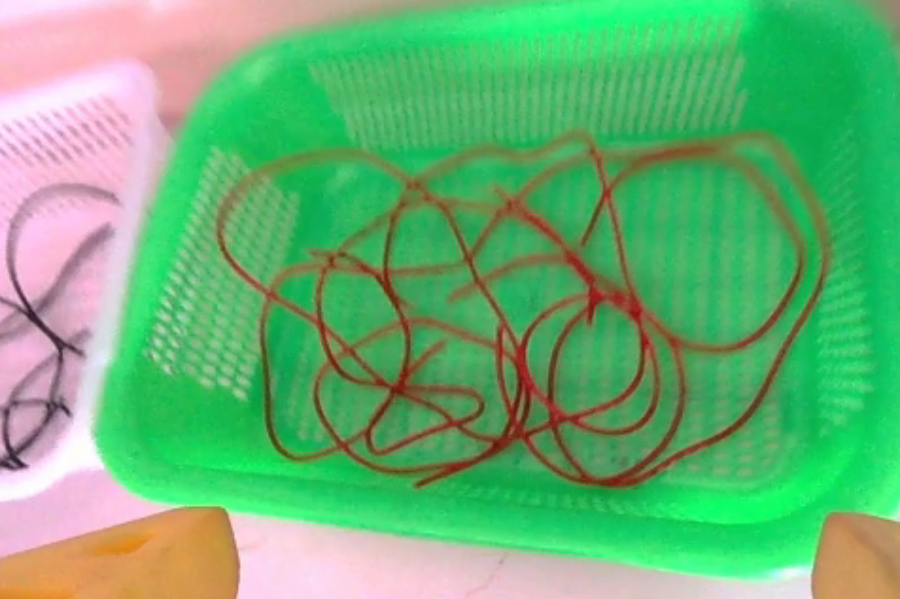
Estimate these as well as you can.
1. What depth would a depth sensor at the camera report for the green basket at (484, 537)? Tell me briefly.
Looks like 277 mm.
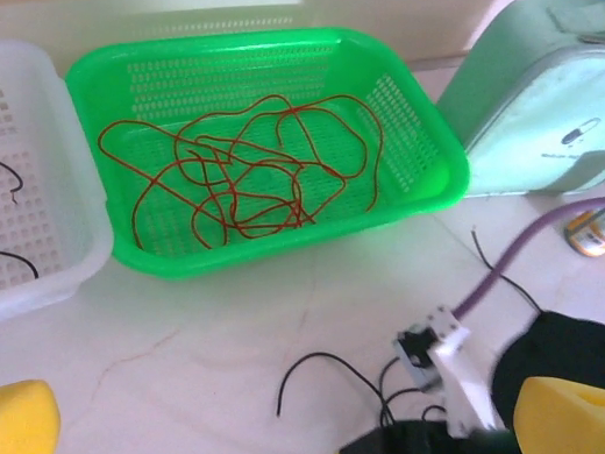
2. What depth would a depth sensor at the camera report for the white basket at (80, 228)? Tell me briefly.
Looks like 375 mm.
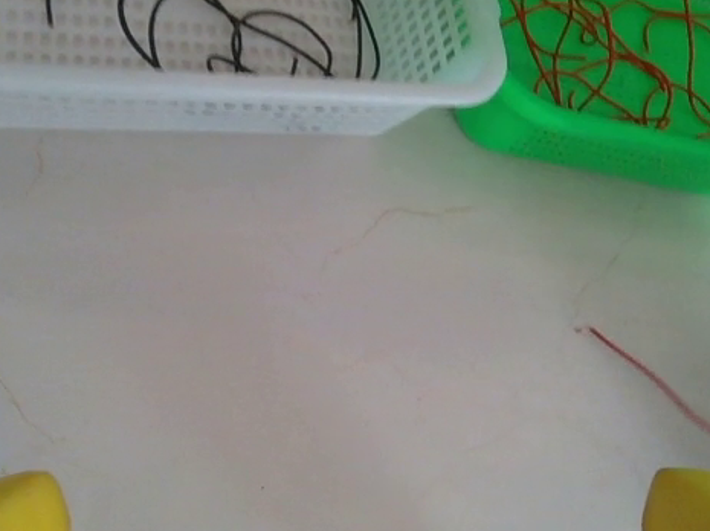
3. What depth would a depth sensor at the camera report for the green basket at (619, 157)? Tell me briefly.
Looks like 430 mm.
